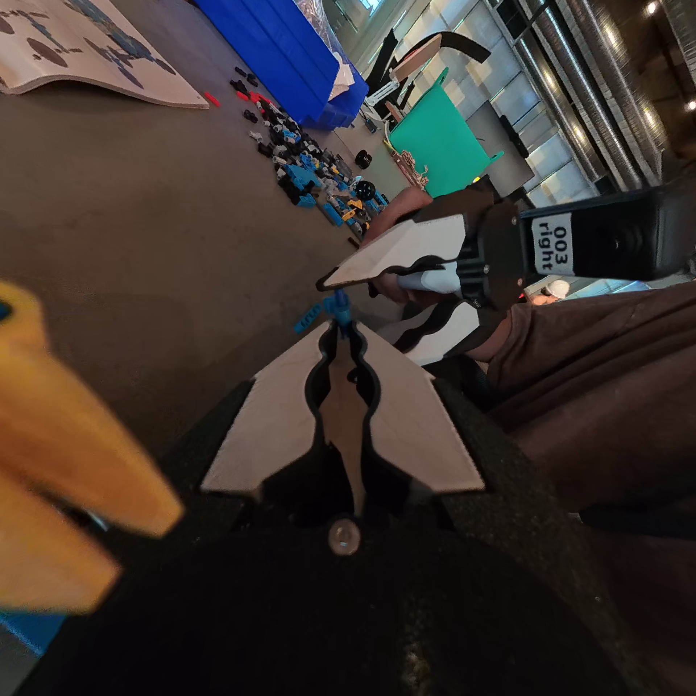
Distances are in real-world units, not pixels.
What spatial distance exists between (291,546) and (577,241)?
0.22 metres

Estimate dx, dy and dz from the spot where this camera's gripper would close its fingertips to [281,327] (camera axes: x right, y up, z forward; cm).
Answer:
(-4.9, 0.1, 6.1)

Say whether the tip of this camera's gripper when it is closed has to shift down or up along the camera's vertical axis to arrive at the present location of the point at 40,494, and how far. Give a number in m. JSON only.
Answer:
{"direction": "down", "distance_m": 0.035}

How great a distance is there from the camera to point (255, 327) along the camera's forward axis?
196mm

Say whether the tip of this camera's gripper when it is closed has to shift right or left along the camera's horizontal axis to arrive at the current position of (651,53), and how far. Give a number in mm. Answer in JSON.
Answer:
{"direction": "right", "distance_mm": 3477}

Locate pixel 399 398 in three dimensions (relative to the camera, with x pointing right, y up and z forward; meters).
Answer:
(0.015, -0.015, 0.087)

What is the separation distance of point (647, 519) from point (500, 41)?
7.51 meters

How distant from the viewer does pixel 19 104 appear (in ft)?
0.51

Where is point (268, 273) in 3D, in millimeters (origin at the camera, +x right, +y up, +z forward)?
(-64, 60, 235)

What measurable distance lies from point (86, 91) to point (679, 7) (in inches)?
165.26

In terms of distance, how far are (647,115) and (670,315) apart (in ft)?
17.98

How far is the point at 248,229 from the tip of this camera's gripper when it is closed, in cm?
15.1

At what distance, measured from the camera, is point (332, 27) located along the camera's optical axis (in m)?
4.57

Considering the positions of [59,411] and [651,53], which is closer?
[59,411]

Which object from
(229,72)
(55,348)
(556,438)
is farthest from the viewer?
(229,72)

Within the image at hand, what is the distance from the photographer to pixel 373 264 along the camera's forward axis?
149mm

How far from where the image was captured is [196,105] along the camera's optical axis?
279 mm

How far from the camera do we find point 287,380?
9.3 cm

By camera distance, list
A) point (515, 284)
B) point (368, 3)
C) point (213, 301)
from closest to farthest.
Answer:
1. point (213, 301)
2. point (515, 284)
3. point (368, 3)

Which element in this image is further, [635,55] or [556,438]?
[635,55]

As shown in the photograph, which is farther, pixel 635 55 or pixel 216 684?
pixel 635 55

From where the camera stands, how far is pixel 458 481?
2.55 inches

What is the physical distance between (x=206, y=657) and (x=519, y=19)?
7327 millimetres

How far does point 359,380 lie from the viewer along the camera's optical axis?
0.370ft

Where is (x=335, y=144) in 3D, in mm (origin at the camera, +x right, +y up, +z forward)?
(-26, 406, 583)

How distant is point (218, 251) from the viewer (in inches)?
8.20

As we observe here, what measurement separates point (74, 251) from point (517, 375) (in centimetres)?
47.9
